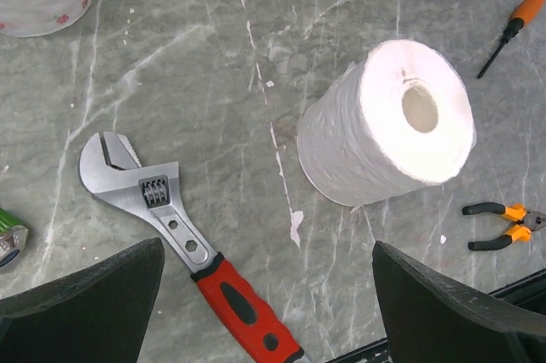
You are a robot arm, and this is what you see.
[request] Suppose the photo is turned upside down. Does the plain roll @ [386, 131] end up nearer the top than the wrench @ [138, 188]?
[reply] no
[request] Suppose a straight sweep across the picture passes the wrench @ [138, 188] and then the plain roll @ [386, 131]. Does it end on the right or left side?
[reply] right
[request] A crop window is centered on the wrench @ [138, 188]. To re-center it on the plain roll @ [386, 131], which way should it slide, right or left?
[reply] right
